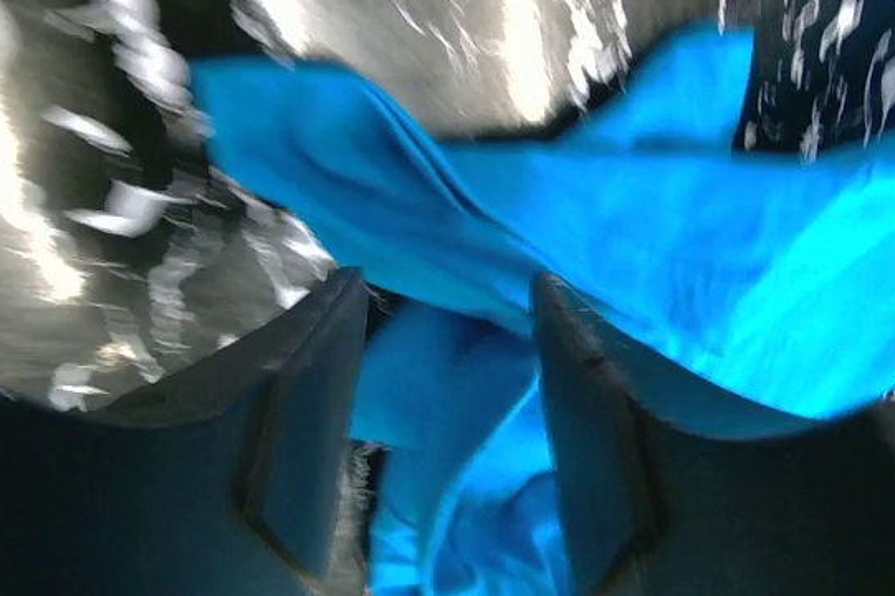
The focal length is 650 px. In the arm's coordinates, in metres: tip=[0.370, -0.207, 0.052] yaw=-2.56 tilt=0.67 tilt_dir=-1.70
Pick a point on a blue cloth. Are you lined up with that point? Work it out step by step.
Blue cloth: pixel (804, 287)
Where the gripper would land if it went straight down: (400, 244)
Offset right in the image: about 0.177 m
Offset up in the image: about -0.053 m
Image right, in the arm's axes = (cos(yaw), sin(yaw)) = (cos(-2.56), sin(-2.56)) = (-0.836, -0.549)
Image up, in the arm's axes = (-sin(yaw), cos(yaw)) = (0.549, -0.836)
Move = offset right * image right + offset up * image up = 0.177 * (-0.836, -0.549) + (-0.053) * (0.549, -0.836) = (-0.177, -0.053) m
Target = tip + move = (0.370, -0.207) + (-0.177, -0.053) = (0.193, -0.260) m
Distance to move = sqrt((-0.177)^2 + (-0.053)^2) = 0.185 m
Lined up (within 0.02 m)? 0.185 >= 0.02, so no
